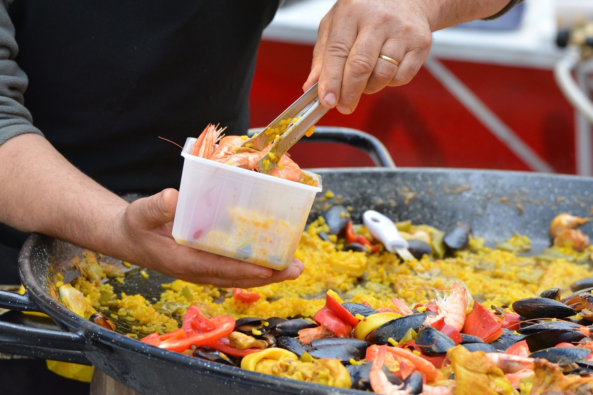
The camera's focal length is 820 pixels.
estimated 3D distance, the red bell pepper slice @ (199, 338) to the plastic food container @ (241, 211): 0.126 metres
the open mussel shell @ (542, 308) camera depth: 0.829 metres
measured depth of the metal tongs: 0.825 metres
depth reading for the red bell pepper slice @ (199, 338): 0.754 metres
the open mussel shell @ (542, 308) distance from the metal tongs @ (291, 132): 0.310 metres
